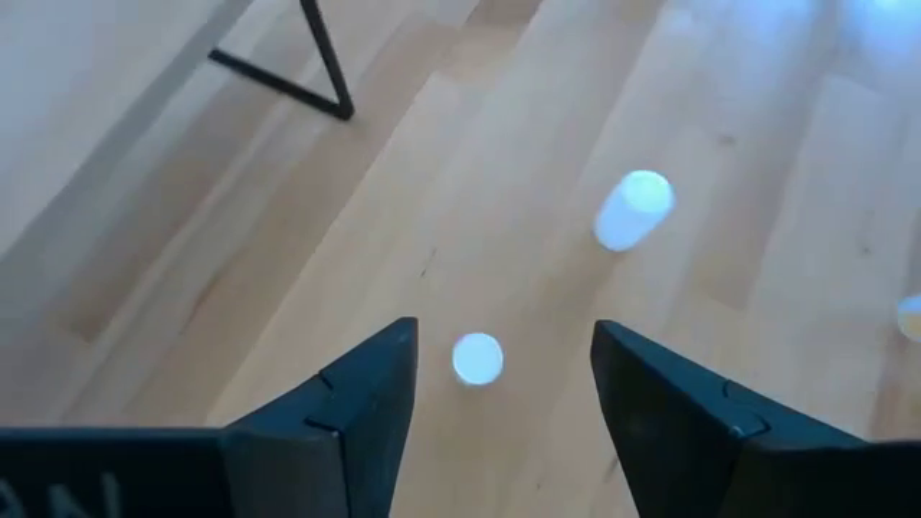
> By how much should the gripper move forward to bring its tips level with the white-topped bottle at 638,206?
around 17 centimeters
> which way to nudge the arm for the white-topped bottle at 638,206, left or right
right
